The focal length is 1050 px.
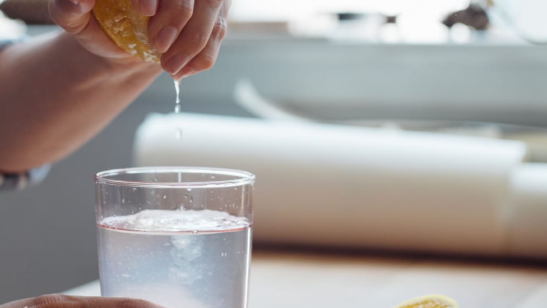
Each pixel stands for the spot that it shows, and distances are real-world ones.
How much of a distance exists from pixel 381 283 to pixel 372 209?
0.15 meters

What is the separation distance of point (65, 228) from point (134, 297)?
133cm

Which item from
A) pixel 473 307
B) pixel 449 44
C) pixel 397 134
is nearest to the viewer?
pixel 473 307

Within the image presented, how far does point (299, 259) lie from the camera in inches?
52.9

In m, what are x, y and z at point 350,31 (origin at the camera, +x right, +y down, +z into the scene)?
(0.14, -0.22, 1.92)

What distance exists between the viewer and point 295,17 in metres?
2.18

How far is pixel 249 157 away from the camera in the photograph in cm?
138

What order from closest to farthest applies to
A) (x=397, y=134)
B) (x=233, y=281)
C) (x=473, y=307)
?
(x=233, y=281), (x=473, y=307), (x=397, y=134)

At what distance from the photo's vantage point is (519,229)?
4.29ft

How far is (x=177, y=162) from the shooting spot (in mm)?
1392

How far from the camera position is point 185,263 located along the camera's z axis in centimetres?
69

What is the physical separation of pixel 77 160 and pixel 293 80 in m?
0.44

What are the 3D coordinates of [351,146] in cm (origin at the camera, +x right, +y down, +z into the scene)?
(10, -1, 137)

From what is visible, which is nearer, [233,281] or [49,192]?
[233,281]

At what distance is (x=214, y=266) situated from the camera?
70 centimetres

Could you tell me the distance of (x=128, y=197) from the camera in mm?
714

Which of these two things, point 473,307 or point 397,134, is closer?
point 473,307

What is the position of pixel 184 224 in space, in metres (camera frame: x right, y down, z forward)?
(-0.06, 0.05, 0.70)

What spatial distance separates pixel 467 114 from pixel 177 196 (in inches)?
46.0

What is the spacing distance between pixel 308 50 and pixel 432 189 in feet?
1.92

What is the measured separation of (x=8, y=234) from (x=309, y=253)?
0.85 m

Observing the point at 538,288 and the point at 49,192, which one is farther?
the point at 49,192

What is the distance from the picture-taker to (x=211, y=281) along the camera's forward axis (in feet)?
2.31
